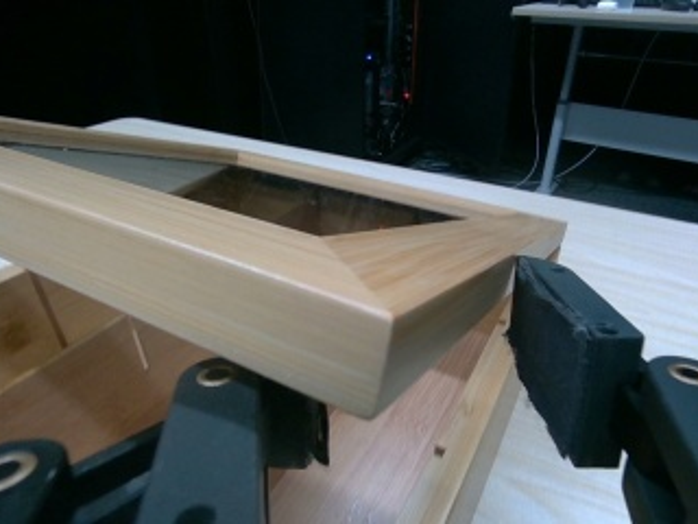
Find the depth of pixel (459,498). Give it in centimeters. 13.4 cm.
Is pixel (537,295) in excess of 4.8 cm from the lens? Yes.
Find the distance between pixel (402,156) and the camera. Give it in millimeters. 2011 mm.
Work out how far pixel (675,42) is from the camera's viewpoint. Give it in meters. 1.443 m.
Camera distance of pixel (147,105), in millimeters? 1466 mm.
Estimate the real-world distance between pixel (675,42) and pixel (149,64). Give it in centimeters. 164.3 cm.
